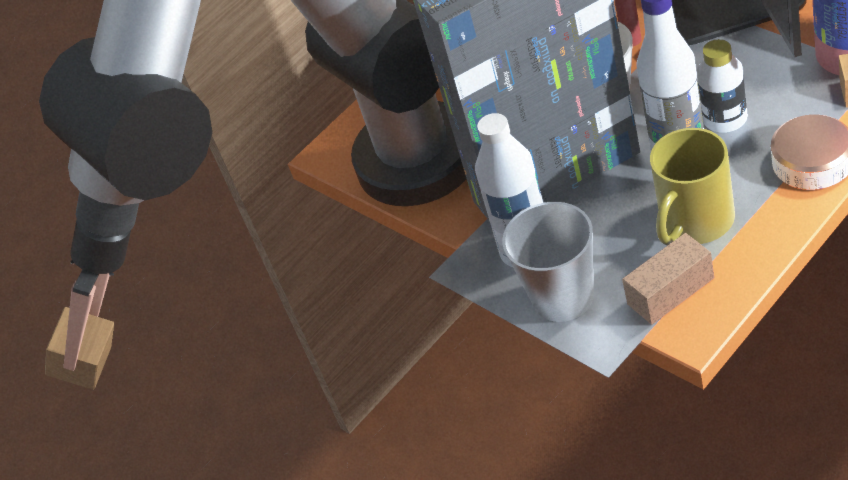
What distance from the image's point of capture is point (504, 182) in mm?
1546

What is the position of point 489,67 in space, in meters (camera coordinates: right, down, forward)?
(0.065, -0.171, 1.532)

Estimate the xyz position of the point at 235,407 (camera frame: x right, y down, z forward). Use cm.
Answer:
(-30.2, 26.8, 247.2)

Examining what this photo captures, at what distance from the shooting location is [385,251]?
227.3 cm

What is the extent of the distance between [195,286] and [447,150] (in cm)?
103.9

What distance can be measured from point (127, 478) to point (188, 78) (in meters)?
0.834

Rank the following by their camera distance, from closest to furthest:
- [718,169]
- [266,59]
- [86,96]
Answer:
[86,96] → [718,169] → [266,59]

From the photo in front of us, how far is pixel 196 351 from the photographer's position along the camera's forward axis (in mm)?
2570

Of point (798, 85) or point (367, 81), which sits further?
point (798, 85)

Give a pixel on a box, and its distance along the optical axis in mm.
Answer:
(668,278), 1534 mm

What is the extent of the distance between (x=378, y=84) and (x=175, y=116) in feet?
0.980

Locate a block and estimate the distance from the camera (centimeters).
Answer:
(87, 354), 155.6 centimeters

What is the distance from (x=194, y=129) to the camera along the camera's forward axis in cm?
137.9

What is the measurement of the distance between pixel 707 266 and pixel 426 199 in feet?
1.117

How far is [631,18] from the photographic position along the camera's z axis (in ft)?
5.918

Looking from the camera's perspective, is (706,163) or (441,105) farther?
(441,105)

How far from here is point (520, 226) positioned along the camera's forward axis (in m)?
1.566

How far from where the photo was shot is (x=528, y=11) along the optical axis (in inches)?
59.50

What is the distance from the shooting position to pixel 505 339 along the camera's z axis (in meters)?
2.438
